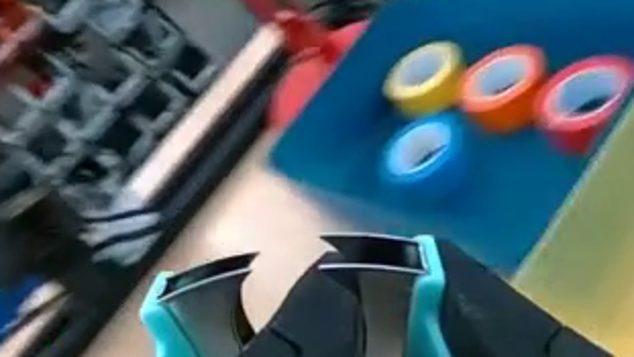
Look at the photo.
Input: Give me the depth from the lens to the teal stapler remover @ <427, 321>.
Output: Roughly 0.3 feet.
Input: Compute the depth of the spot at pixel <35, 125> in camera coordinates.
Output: Roughly 6.9 feet.
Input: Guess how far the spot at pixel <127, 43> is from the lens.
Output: Roughly 7.5 feet.
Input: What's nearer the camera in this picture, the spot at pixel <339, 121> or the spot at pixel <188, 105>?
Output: The spot at pixel <339, 121>.
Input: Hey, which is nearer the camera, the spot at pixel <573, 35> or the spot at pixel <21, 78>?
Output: The spot at pixel <573, 35>.
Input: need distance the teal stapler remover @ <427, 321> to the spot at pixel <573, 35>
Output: Roughly 1.3 feet.
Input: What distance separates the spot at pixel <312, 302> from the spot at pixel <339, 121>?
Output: Roughly 1.5 feet.
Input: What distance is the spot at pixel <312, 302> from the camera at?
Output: Roughly 0.3 feet.
